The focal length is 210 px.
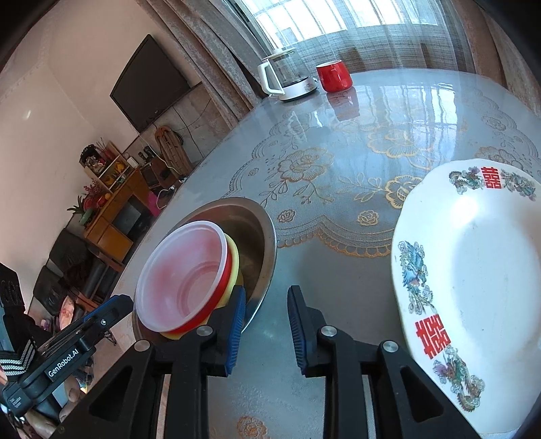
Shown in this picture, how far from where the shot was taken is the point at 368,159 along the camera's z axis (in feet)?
0.768

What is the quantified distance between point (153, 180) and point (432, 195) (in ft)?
8.160

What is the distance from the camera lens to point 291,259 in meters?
0.199

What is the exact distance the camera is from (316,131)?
0.343 m

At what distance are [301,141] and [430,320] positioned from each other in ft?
1.119

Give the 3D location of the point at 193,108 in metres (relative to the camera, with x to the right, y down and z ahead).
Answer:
(-0.555, -0.980, 1.310)

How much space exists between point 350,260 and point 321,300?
0.043 m

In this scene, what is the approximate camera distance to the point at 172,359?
63 mm

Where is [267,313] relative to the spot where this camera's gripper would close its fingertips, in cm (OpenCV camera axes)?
(0.1, 3.2, 4.5)

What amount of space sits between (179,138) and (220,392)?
1928 mm

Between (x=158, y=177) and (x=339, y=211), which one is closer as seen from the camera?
(x=339, y=211)

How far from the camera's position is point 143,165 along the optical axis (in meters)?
2.091

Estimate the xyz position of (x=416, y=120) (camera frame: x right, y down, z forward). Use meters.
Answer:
(0.250, -0.192, 0.236)

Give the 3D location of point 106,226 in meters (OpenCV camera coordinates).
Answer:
(-1.964, -0.114, 2.008)

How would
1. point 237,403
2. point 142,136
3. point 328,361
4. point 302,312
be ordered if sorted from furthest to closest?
point 142,136 > point 237,403 > point 302,312 > point 328,361

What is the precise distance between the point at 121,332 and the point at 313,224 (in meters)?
0.340

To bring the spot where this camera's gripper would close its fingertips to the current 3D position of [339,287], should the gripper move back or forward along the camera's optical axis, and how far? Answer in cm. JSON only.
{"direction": "forward", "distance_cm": 2.9}

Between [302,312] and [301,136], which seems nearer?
[302,312]

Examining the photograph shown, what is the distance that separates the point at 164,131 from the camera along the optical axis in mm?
1556

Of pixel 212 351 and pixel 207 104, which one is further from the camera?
pixel 207 104

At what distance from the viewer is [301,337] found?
0.253 feet

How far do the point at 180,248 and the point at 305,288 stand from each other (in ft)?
0.408

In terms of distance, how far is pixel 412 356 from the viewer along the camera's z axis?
0.207 feet

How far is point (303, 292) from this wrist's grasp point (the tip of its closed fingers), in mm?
54

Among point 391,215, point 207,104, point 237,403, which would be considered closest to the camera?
point 237,403

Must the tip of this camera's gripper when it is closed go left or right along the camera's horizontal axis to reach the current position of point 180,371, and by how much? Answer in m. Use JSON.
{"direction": "left", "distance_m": 0.029}

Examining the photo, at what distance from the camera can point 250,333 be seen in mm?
169
